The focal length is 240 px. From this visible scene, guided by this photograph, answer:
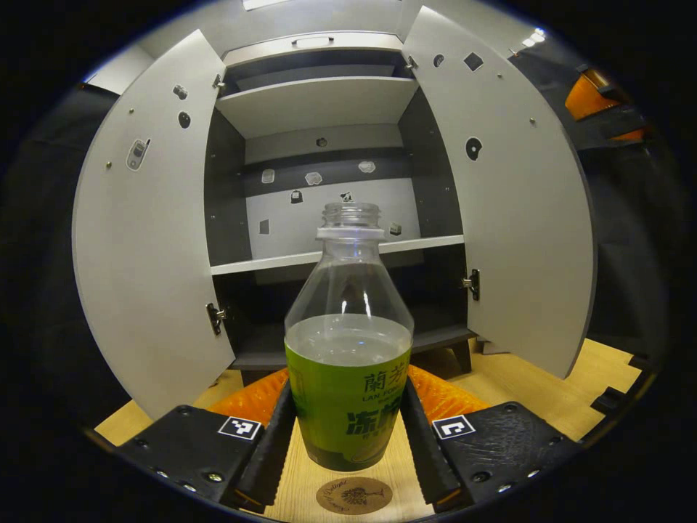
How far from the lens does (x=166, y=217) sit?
24.1 cm

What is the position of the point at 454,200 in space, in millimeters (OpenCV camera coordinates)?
(213, -139, 417)

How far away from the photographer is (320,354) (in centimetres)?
8.4

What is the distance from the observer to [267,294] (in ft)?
1.98

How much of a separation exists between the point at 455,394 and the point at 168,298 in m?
0.32

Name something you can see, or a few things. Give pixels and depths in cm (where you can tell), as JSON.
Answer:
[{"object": "uncapped clear bottle", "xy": [348, 349]}, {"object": "pale wooden table", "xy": [515, 381], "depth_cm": 31.3}, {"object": "round brown coaster", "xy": [353, 495]}, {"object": "grey cabinet", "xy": [319, 102], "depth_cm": 47.1}]

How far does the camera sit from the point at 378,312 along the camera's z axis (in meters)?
0.09

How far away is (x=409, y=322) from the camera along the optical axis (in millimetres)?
100

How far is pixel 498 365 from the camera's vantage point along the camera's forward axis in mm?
389

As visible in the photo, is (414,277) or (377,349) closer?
(377,349)

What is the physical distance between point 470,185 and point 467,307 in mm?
250

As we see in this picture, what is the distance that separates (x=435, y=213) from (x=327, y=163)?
34.7cm

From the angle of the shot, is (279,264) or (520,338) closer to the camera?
(520,338)

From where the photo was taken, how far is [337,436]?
0.286 ft

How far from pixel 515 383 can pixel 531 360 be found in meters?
0.18

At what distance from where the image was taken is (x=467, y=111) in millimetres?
268

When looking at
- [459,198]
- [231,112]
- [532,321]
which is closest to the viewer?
[532,321]

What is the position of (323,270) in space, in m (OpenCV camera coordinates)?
(-0.011, 0.004, 0.100)
